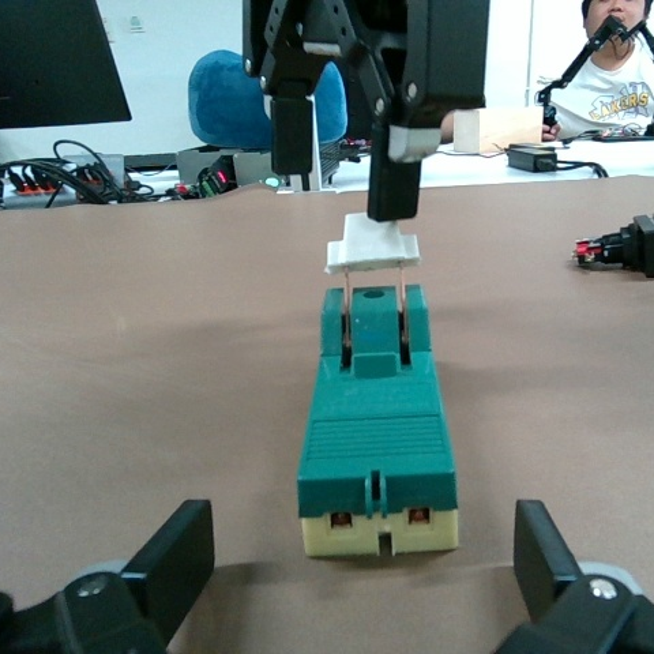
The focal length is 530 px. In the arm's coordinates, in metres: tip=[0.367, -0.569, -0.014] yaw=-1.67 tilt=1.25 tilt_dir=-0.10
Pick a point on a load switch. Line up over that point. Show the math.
Load switch: pixel (376, 424)
Spot straight below the gripper: (363, 532)
Gap right in the image ≈ 0.005 m
Gap up in the image ≈ 0.008 m
Image right, in the arm's axes = (cos(yaw), sin(yaw)) = (cos(-1.67), sin(-1.67)) = (-0.099, -0.995)
Image up, in the arm's axes = (-sin(yaw), cos(yaw)) = (0.995, -0.099)
Move = gap right * image right + gap up * image up = 0.005 * (-0.099, -0.995) + 0.008 * (0.995, -0.099) = (0.007, -0.006) m
Target = tip + move = (0.367, -0.569) + (0.007, -0.006) = (0.374, -0.575) m
Distance to move = sqrt(0.007^2 + (-0.006)^2) = 0.009 m
Lined up before the move (within 0.02 m)? 0.009 < 0.02, so yes
